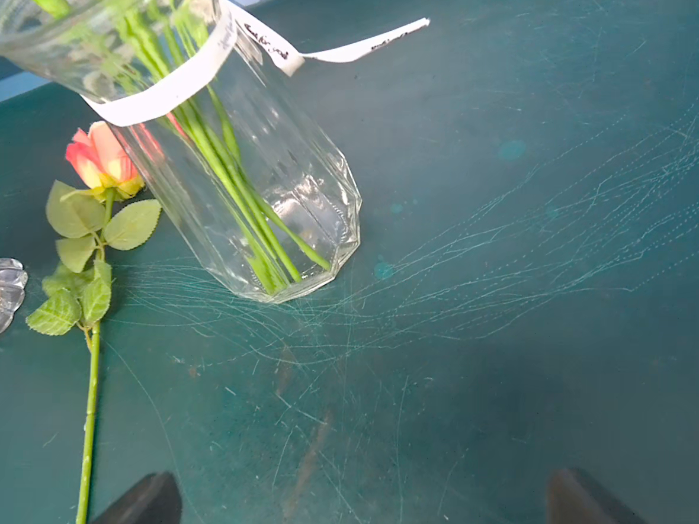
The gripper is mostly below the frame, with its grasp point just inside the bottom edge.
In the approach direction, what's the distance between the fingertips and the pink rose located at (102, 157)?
0.29 metres
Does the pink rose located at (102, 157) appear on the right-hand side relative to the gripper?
no
